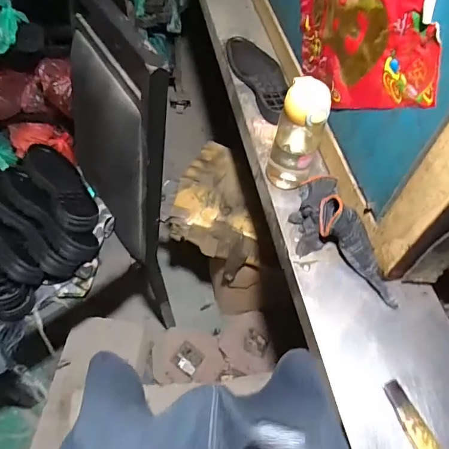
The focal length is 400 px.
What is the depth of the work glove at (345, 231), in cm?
61.8
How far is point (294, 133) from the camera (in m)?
0.609
